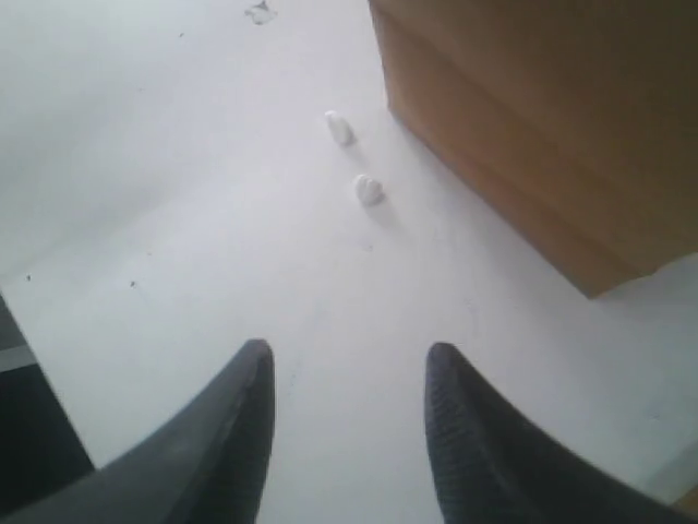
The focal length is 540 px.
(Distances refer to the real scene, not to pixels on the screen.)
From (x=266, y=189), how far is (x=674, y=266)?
0.30 meters

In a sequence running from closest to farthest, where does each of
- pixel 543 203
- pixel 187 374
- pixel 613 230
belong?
pixel 613 230 → pixel 543 203 → pixel 187 374

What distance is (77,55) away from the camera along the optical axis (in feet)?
1.48

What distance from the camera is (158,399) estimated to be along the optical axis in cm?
35.6

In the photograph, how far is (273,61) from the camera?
450 millimetres

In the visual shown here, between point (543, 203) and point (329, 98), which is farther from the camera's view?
point (329, 98)

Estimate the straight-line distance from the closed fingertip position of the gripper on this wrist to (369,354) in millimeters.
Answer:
250

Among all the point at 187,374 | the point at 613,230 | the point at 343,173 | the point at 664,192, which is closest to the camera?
the point at 664,192

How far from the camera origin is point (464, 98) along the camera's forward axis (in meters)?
0.29

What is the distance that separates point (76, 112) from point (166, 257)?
0.15 m

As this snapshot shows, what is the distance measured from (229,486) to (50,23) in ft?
1.63

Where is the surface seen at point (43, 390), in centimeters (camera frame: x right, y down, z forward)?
(-20.9, 10.3, 37.2)

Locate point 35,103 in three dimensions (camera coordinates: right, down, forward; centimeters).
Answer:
(-24.9, -10.8, 43.3)

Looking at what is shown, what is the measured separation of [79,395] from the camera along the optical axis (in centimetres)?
35.7

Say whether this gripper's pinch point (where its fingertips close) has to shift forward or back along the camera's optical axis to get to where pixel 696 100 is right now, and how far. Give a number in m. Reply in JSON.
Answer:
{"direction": "forward", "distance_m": 0.063}

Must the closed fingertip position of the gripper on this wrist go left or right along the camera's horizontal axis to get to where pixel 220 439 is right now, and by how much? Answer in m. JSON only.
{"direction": "left", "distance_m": 0.018}

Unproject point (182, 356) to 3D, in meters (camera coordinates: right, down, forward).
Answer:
(-0.112, 0.079, 0.365)

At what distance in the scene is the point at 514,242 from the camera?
393 millimetres

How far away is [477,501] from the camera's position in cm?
8.1

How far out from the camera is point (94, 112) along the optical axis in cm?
43.1

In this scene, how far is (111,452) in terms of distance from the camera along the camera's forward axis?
0.35 m

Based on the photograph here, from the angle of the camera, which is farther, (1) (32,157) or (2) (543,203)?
(1) (32,157)

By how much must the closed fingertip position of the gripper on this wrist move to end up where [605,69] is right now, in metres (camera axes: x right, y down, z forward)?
(0.096, -0.094, 0.080)

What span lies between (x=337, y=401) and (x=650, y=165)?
0.23 metres

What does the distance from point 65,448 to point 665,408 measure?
39.8cm

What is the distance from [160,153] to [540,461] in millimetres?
397

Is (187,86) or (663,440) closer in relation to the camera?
(663,440)
